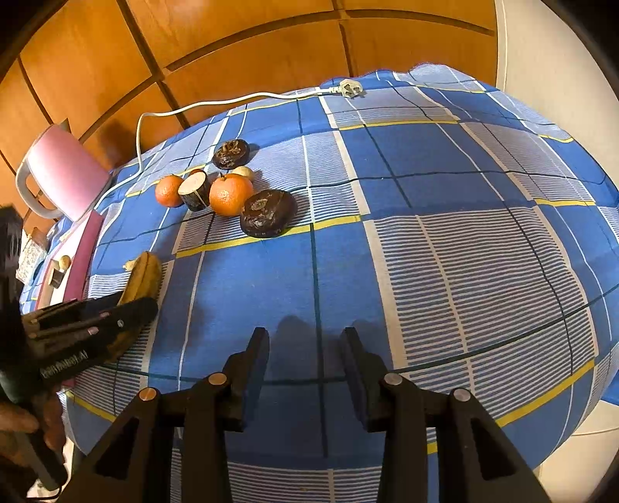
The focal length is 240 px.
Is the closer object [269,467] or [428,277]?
[269,467]

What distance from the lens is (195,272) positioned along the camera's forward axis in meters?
0.177

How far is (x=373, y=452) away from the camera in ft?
0.291

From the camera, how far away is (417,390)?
0.064 meters

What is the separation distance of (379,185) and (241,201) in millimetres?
116

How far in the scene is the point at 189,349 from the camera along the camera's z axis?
5.51 inches

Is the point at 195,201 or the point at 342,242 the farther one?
the point at 195,201

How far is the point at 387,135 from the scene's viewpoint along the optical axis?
0.737ft

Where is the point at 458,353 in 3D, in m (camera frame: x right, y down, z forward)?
(0.082, 0.045, 0.102)

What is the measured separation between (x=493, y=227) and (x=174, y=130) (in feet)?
1.980

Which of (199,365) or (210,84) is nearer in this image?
(199,365)

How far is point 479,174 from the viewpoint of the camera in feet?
0.554

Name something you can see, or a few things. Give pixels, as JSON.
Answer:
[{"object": "pink kettle", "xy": [66, 174]}]

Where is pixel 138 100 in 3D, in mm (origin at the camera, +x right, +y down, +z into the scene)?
(-374, -380, 330)

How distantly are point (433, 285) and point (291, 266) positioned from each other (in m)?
0.092

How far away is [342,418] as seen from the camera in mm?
102

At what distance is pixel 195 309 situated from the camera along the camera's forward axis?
157 millimetres

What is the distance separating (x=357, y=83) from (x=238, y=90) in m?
0.248
